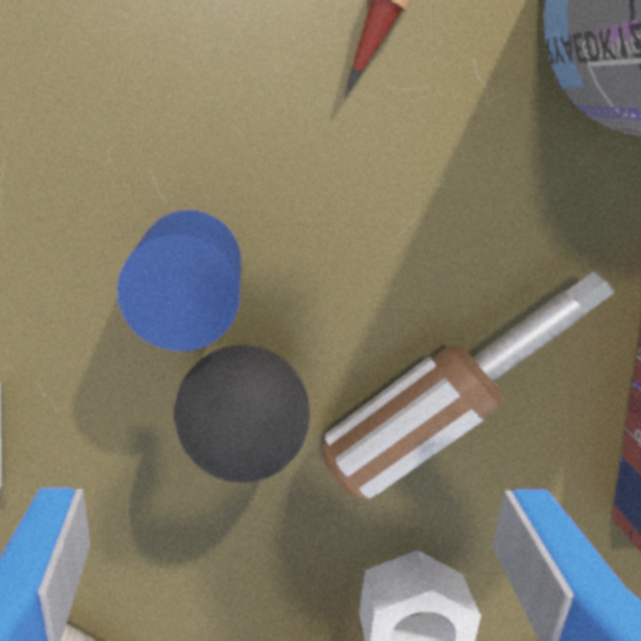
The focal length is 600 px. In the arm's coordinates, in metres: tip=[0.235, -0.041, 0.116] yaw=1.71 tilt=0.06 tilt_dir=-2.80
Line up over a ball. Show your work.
Ball: pixel (242, 413)
Spot straight below the gripper: (279, 389)
Error right in the image ~ -0.010 m
Error up in the image ~ -0.004 m
Image right, in the arm's axes = (cos(yaw), sin(yaw)) = (cos(1.71), sin(1.71)) = (-0.139, 0.990)
Image up, in the arm's axes = (-sin(yaw), cos(yaw)) = (-0.990, -0.139)
Move = error right * image right + error up * image up = -0.010 * (-0.139, 0.990) + (-0.004) * (-0.990, -0.139) = (0.005, -0.009) m
New position = tip + move = (0.235, -0.041) + (0.005, -0.009) = (0.240, -0.050) m
Length of the move = sqrt(0.005**2 + (-0.009)**2) = 0.010 m
Already lined up (within 0.02 m)? 0.010 < 0.02, so yes
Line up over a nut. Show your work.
Nut: pixel (416, 593)
Spot straight below the gripper: (279, 389)
Error right in the image ~ 0.053 m
Error up in the image ~ -0.089 m
Image right, in the arm's axes = (cos(yaw), sin(yaw)) = (cos(1.71), sin(1.71)) = (-0.139, 0.990)
Image up, in the arm's axes = (-sin(yaw), cos(yaw)) = (-0.990, -0.139)
Move = error right * image right + error up * image up = 0.053 * (-0.139, 0.990) + (-0.089) * (-0.990, -0.139) = (0.081, 0.065) m
New position = tip + move = (0.235, -0.041) + (0.081, 0.065) = (0.316, 0.024) m
Length of the move = sqrt(0.081**2 + 0.065**2) = 0.104 m
Already lined up (within 0.02 m)? 0.104 >= 0.02, so no
